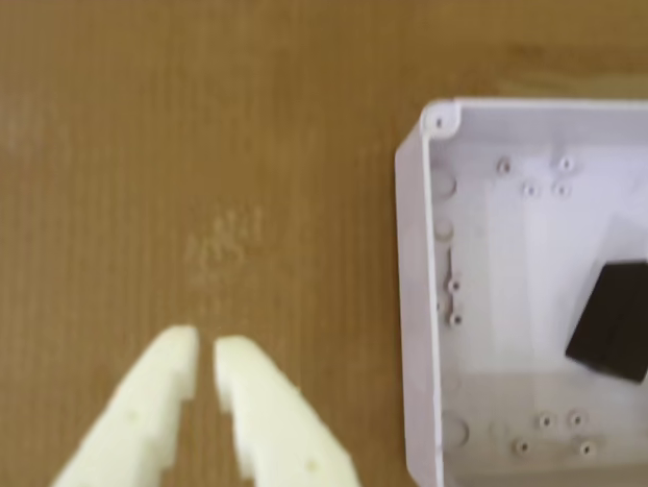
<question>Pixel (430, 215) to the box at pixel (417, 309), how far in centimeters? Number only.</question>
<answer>2.6</answer>
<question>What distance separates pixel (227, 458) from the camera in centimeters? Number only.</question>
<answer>24.2</answer>
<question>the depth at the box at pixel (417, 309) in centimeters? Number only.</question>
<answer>23.1</answer>
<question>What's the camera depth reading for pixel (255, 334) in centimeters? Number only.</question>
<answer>25.6</answer>
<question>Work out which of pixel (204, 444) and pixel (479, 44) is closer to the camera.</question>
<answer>pixel (204, 444)</answer>
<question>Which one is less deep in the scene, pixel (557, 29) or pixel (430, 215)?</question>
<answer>pixel (430, 215)</answer>
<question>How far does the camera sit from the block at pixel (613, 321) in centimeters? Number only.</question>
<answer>25.1</answer>
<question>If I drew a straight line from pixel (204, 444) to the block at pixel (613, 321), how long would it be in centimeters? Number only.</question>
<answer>11.9</answer>
